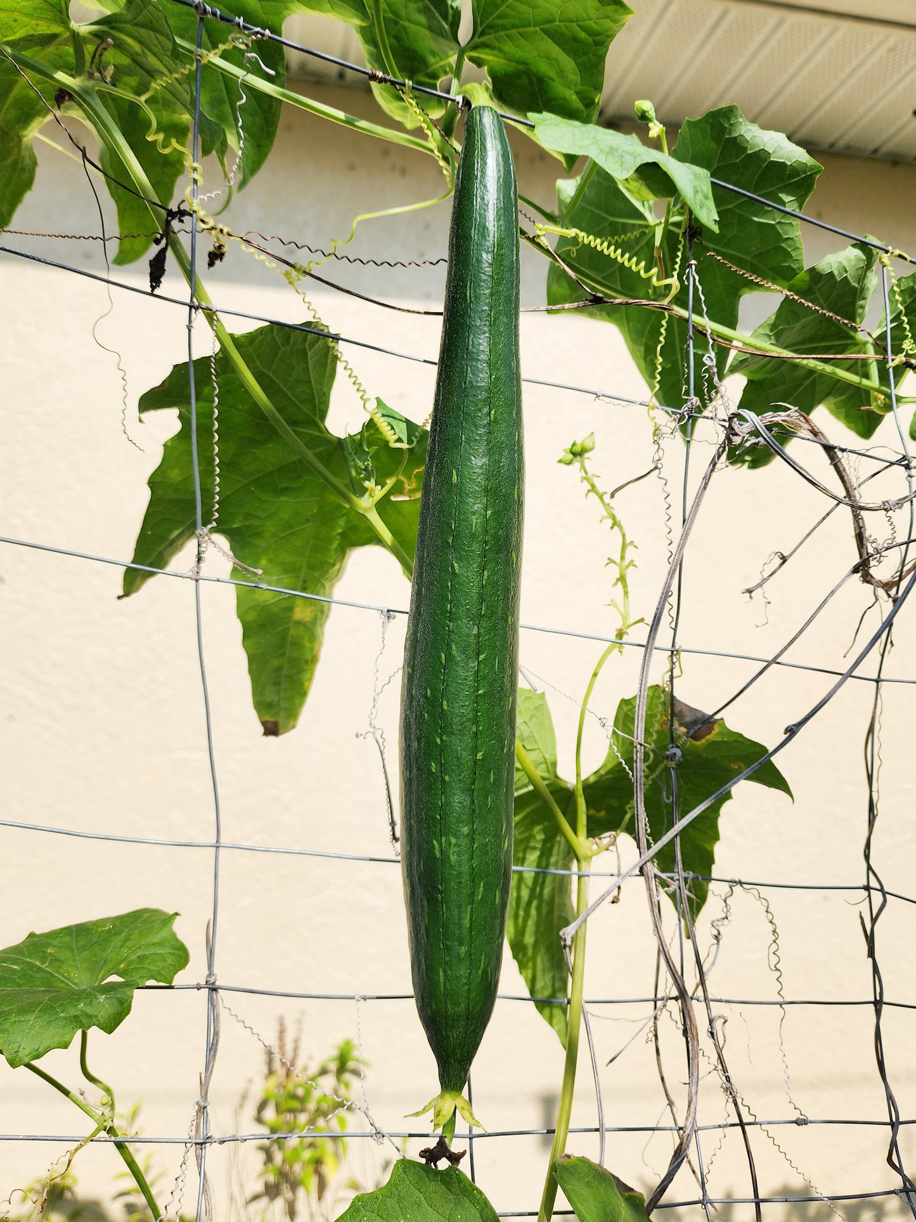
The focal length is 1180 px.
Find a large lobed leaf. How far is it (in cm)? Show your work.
Pixel: (274, 501)
Opposite edges: (259, 329), (292, 725)
Size in pixels = √((292 − 259)² + (725 − 329)²) = 397 px
Physical size ≈ 21.9 cm
Depth = focal length × physical size / size in pixels = 1180 × 21.9 / 397 = 65.1 cm
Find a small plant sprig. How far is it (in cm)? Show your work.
Pixel: (616, 526)
Opposite edges: (584, 440), (635, 626)
Size in pixels = √((635 − 584)² + (626 − 440)²) = 193 px
Physical size ≈ 11.1 cm
Depth = focal length × physical size / size in pixels = 1180 × 11.1 / 193 = 67.9 cm
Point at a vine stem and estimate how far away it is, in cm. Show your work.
Pixel: (549, 802)
Opposite edges: (516, 741), (586, 859)
Size in pixels = √((586 − 516)² + (859 − 741)²) = 137 px
Physical size ≈ 7.3 cm
Depth = focal length × physical size / size in pixels = 1180 × 7.3 / 137 = 62.9 cm
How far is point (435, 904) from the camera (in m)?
0.480
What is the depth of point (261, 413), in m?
0.629
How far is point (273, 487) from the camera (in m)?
0.651
